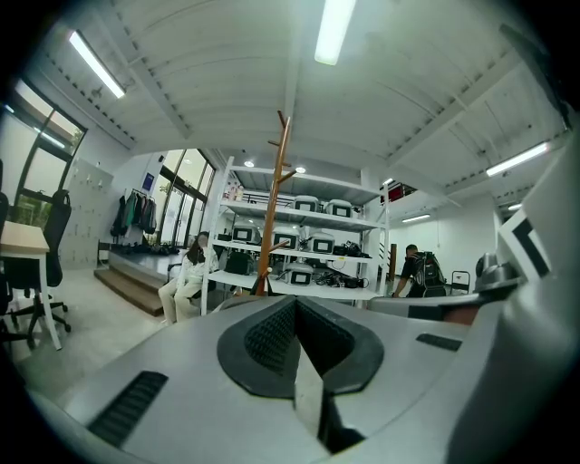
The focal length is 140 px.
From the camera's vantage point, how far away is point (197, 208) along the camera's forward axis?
18.656 feet

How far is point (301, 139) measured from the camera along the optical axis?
6.640 feet

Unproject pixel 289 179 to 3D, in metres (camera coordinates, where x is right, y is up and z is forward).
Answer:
(-0.043, 0.594, 1.547)

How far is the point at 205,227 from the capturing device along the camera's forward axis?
6.095 meters

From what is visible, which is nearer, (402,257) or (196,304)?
(196,304)

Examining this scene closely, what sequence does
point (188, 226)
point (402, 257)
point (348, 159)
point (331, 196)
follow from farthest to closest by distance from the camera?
point (188, 226)
point (402, 257)
point (348, 159)
point (331, 196)

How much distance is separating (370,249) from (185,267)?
2.409 meters

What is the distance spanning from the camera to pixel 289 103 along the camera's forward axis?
126.8 cm

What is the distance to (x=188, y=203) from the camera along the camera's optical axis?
4979 mm

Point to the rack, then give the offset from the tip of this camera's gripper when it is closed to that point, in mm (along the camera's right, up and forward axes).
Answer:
(273, 199), offset (-85, 172, 409)

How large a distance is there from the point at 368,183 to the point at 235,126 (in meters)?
2.383

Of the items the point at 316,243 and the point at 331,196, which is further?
the point at 331,196

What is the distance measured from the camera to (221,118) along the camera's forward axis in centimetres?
162.1

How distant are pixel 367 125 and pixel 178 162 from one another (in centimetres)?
568.5

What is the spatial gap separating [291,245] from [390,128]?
2.163 m

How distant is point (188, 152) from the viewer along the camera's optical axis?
412.3 centimetres

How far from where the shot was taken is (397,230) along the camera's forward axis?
4.976 meters

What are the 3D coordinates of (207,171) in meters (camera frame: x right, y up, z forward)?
(-4.295, 2.966, 5.946)
